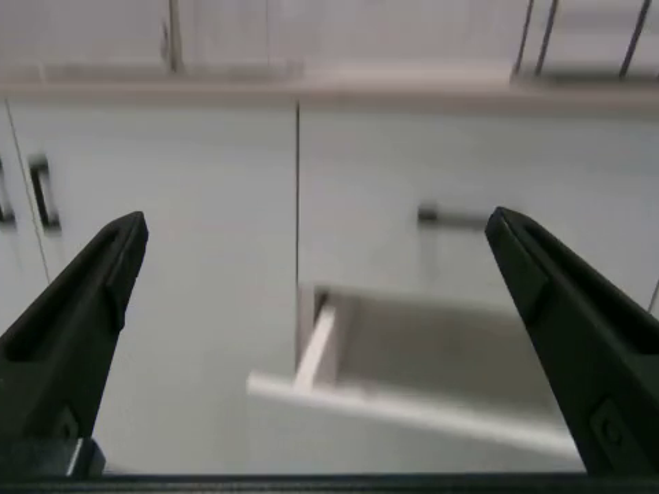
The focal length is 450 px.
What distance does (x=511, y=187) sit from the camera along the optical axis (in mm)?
467

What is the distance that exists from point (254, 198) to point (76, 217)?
0.258 metres

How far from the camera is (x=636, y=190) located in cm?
44.6

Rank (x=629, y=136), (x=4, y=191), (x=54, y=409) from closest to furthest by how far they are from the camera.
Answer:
(x=54, y=409) → (x=629, y=136) → (x=4, y=191)

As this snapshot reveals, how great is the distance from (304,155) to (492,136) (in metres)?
0.190

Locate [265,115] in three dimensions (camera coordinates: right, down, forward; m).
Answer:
(-0.070, -0.142, 0.482)

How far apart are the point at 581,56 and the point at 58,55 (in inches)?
46.40

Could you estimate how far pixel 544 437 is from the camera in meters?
0.331

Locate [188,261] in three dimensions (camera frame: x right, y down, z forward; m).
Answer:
(-0.182, 0.019, 0.562)

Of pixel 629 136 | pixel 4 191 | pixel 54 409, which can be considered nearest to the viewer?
pixel 54 409

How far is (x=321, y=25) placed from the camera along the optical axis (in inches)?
37.95

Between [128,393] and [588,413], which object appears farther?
[128,393]

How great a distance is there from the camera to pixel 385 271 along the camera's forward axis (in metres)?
0.520

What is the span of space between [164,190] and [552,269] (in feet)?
1.650

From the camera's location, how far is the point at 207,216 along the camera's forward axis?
0.535 metres

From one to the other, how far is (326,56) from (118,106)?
0.586 m

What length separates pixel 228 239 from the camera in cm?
54.1

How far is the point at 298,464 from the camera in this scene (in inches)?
15.07

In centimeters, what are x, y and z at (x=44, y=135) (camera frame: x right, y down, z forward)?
(-36.3, -14.3, 53.8)

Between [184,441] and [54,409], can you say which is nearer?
[54,409]

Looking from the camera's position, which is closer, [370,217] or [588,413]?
[588,413]

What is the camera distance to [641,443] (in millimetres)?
78

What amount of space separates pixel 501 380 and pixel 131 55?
104.3 centimetres
